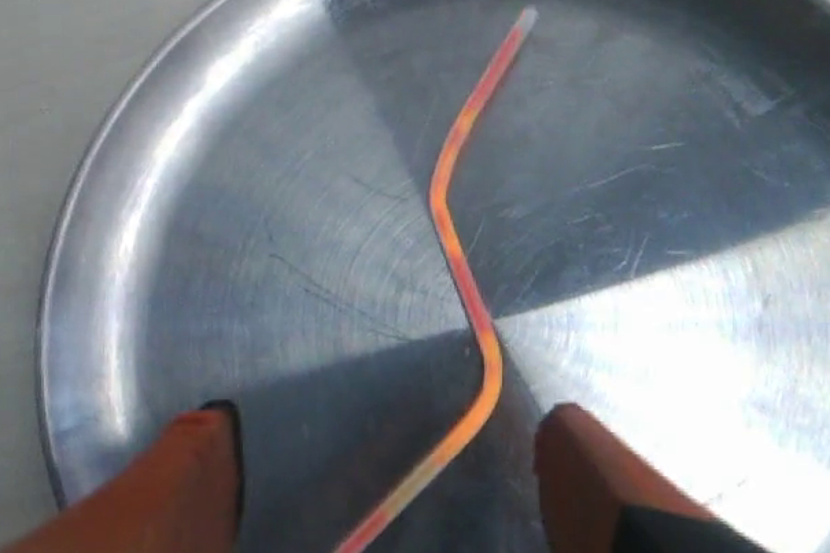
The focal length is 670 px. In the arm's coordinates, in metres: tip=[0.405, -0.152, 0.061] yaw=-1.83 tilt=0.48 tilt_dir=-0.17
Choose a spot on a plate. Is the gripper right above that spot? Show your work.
Plate: at (246, 255)
Going straight down, the gripper lands at: (406, 412)
Offset right in the picture ≈ -0.048 m
Offset up in the picture ≈ 0.045 m
Picture right, in the arm's axes = (cos(yaw), sin(yaw)) = (cos(-1.83), sin(-1.83)) = (-0.256, -0.967)
Picture up, in the arm's axes = (-sin(yaw), cos(yaw)) = (0.967, -0.256)
Move = offset right × picture right + offset up × picture up = -0.048 × (-0.256, -0.967) + 0.045 × (0.967, -0.256) = (0.056, 0.035) m
Goal = tip + move = (0.405, -0.152) + (0.056, 0.035) = (0.461, -0.117) m
Length of the move = √(0.056² + 0.035²) = 0.066 m
Lined up (within 0.02 m)? 0.066 ≥ 0.02, so no
